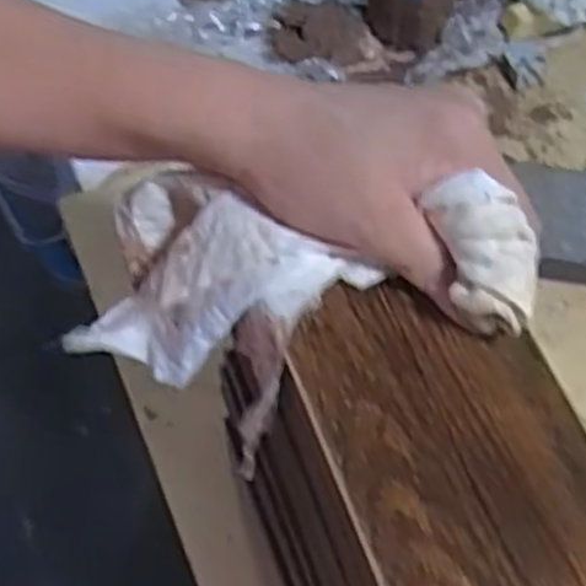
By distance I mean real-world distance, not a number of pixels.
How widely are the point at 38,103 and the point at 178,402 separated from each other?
7.92 inches

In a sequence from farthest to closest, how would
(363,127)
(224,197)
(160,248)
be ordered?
(160,248), (224,197), (363,127)

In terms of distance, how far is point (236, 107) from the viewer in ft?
1.05

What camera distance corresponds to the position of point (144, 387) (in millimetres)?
495

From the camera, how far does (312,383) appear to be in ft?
1.01

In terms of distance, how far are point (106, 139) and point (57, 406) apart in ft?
3.94

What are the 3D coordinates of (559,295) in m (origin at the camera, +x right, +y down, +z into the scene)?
(0.157, 0.001, 0.520)

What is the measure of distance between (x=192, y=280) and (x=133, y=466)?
1.15 meters

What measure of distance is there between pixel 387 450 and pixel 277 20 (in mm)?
429

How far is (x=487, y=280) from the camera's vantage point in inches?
11.48

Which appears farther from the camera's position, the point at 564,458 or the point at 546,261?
the point at 546,261

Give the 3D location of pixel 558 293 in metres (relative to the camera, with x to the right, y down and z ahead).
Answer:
(0.156, 0.000, 0.520)

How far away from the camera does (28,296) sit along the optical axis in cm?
152.1

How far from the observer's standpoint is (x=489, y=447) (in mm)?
299

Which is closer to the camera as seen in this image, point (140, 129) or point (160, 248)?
point (140, 129)

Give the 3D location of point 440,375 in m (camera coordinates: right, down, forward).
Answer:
(0.051, 0.028, 0.311)

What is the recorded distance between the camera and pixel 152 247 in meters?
0.39

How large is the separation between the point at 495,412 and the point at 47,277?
4.280 ft

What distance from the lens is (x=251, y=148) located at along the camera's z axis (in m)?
0.32

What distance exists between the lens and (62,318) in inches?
59.69

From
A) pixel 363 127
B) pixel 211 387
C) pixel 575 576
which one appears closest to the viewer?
pixel 575 576

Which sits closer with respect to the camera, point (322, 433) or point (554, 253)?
point (322, 433)

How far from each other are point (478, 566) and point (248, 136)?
0.16 metres
